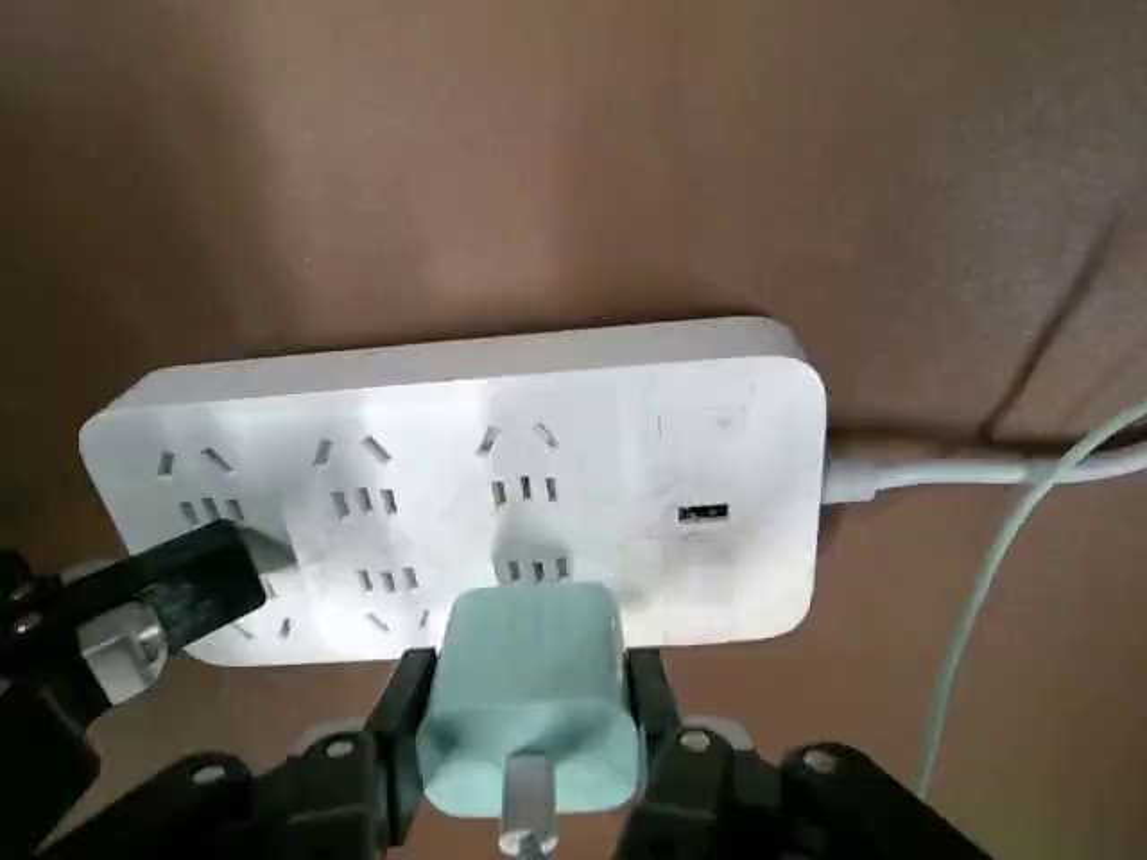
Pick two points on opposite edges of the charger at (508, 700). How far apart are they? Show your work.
Physical size ≈ 3.7 cm
Opposite edges: (428, 705), (628, 693)
Apparent size = √((628 - 428)² + (705 - 693)²) = 200 px
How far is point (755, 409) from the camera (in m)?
0.161
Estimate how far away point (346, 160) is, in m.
0.162
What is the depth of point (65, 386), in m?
0.190
